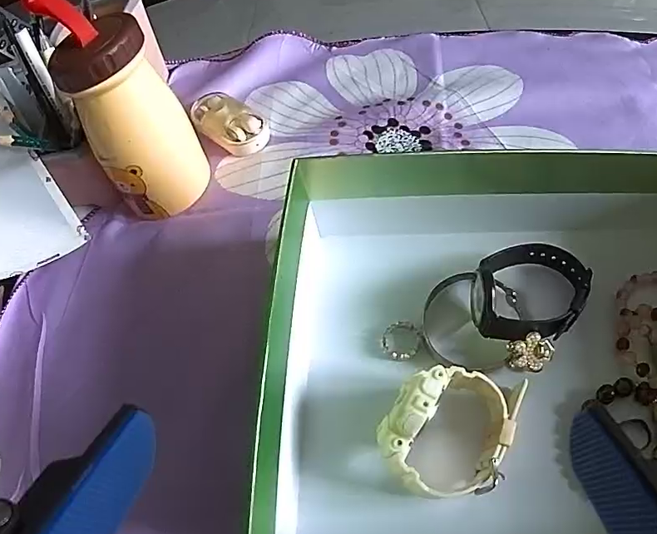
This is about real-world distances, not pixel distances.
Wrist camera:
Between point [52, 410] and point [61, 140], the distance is 19 cm.
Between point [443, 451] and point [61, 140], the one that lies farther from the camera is point [61, 140].
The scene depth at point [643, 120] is 34 cm.
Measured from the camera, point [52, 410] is 29 cm away.
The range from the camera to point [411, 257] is 31 cm.
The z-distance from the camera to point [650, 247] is 28 cm.
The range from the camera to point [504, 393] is 25 cm.
